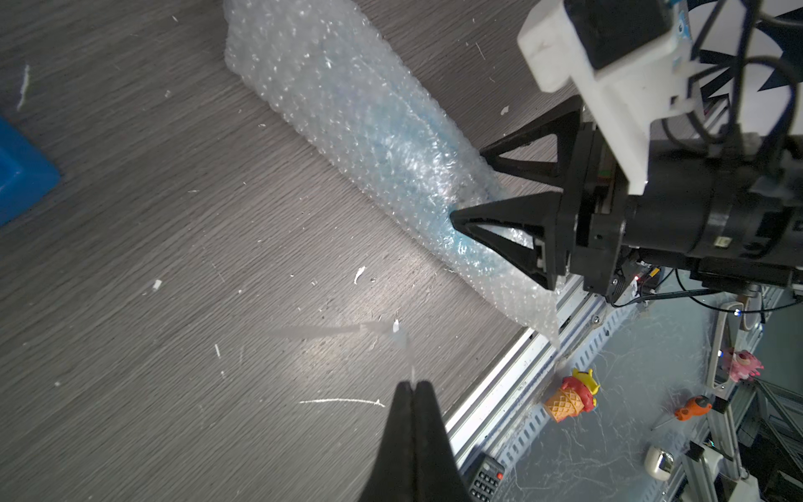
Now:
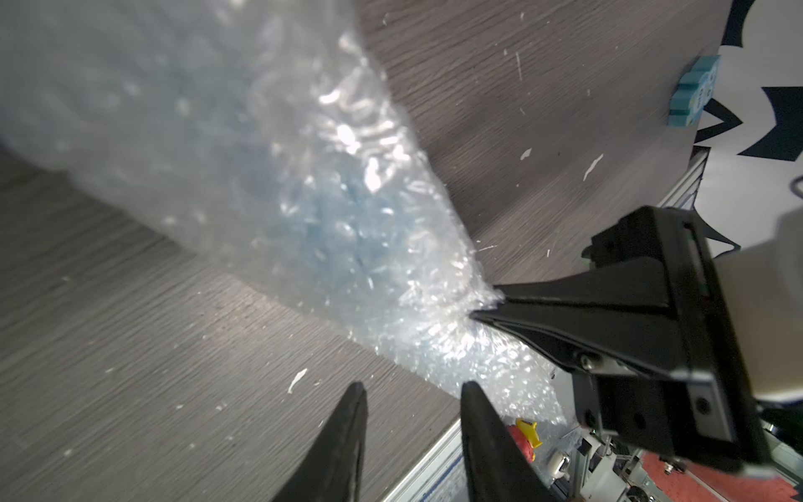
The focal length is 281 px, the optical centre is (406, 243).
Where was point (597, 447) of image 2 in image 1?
[718, 460]
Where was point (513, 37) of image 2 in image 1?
[470, 34]
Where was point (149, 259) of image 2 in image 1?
[277, 175]
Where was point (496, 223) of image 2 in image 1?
hidden
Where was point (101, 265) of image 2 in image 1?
[258, 177]
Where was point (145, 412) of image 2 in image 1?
[275, 274]
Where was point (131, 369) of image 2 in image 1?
[269, 243]
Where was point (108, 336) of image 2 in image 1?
[259, 219]
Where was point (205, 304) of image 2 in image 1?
[303, 206]
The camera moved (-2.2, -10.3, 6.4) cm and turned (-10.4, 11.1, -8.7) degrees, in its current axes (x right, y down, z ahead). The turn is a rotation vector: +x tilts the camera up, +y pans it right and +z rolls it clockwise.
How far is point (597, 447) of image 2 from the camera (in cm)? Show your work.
Match in image 1: (718, 460)
Lens distortion: small, but non-square pixels can throw off triangulation
Depth by eye ≈ 75.6 cm
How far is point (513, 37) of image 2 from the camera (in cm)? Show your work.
Match in image 1: (470, 34)
Lens distortion: small, but non-square pixels can throw off triangulation
Depth by eye ≈ 16.7 cm
